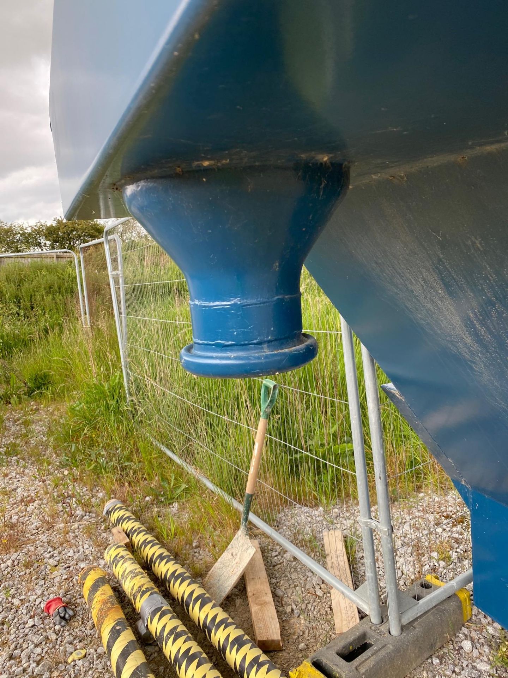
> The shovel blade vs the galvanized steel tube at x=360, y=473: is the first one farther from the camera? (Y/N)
Y
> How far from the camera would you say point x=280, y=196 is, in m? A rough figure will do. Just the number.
1.0
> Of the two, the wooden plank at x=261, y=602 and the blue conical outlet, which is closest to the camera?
blue conical outlet
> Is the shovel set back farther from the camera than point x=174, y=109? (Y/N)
Y
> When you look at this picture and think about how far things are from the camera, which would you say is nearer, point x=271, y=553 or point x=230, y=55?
point x=230, y=55
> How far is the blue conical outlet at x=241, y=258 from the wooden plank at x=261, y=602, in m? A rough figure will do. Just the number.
1.7
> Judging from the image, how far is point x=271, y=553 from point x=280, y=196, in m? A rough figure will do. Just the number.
2.0
